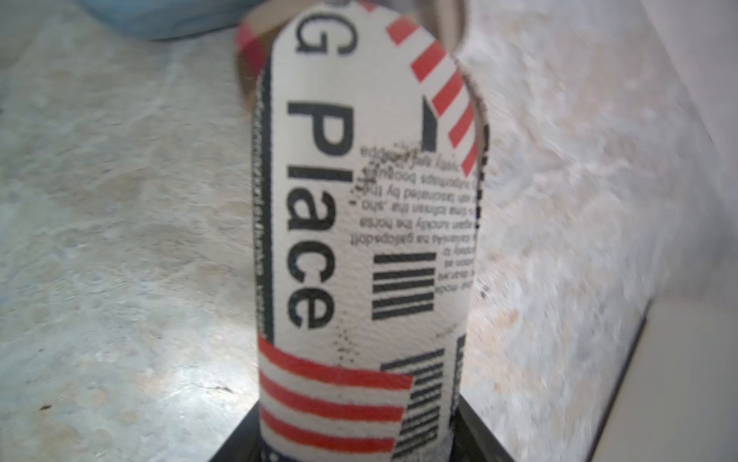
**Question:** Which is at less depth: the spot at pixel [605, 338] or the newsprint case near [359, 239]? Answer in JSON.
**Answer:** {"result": "newsprint case near [359, 239]"}

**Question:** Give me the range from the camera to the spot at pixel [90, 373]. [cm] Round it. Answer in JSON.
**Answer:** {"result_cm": 13}

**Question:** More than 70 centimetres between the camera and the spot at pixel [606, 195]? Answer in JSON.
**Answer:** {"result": false}

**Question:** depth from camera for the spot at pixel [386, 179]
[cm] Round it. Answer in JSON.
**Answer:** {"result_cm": 5}

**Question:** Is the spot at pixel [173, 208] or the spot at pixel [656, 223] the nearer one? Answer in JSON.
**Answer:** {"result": "spot at pixel [173, 208]"}

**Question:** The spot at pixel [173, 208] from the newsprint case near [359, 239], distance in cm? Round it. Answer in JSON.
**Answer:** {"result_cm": 13}

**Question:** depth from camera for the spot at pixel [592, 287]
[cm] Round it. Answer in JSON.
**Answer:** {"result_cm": 28}

